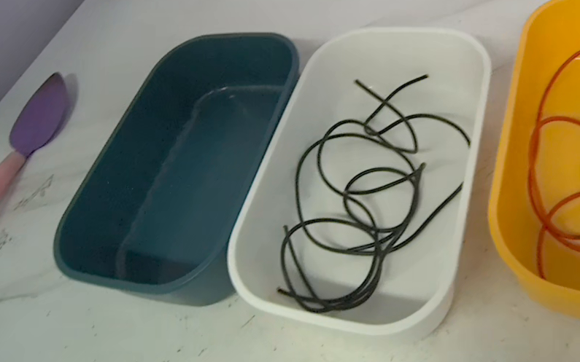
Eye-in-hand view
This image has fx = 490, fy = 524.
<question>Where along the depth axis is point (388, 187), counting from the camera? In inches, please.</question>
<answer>Its depth is about 16.2 inches.</answer>
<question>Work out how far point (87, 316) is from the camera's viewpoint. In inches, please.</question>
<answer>Depth: 18.8 inches.</answer>
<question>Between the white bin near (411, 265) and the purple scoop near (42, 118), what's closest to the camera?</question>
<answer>Closer: the white bin</answer>
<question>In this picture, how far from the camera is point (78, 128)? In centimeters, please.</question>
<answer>62.8 centimeters, roughly.</answer>
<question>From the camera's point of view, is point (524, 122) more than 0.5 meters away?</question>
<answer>no</answer>
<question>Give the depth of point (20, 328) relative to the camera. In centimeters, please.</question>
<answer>It's about 50.1 centimeters away.</answer>
